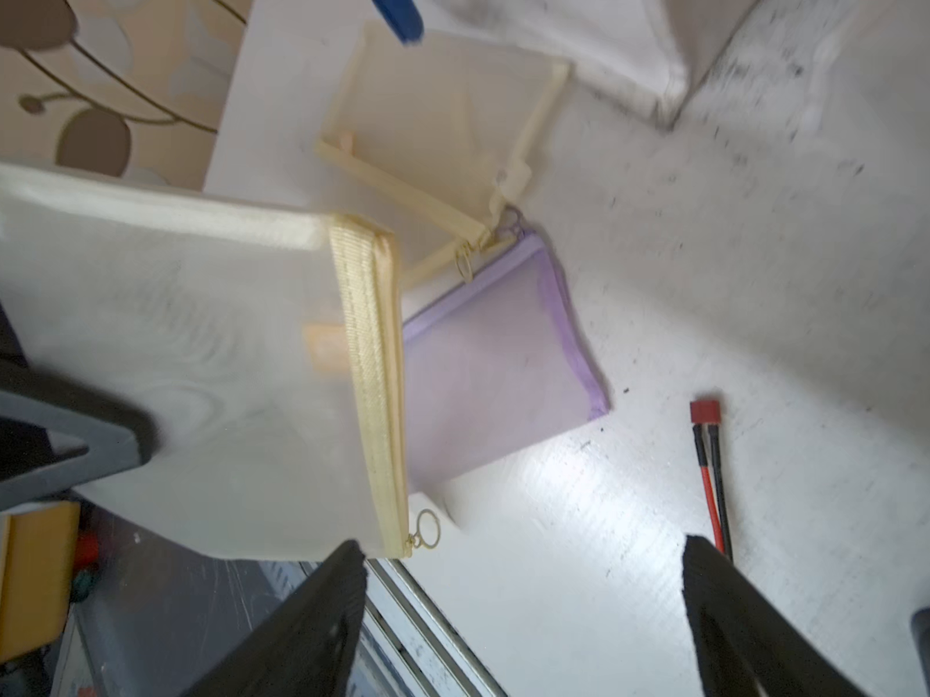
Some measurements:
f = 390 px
So is the pouch seen at x=190, y=349 left of the fingers, or right of them?
Options: right | left

left

How far should I advance the hand so its fingertips are level with the pouch seen at x=190, y=349?
Options: 2.0 inches | 1.3 inches | 3.1 inches

2.0 inches

What vertical correction in the tool frame aligns the tool tip with the pouch seen at x=190, y=349?
Options: up: 1.1 inches | down: 1.1 inches

up: 1.1 inches

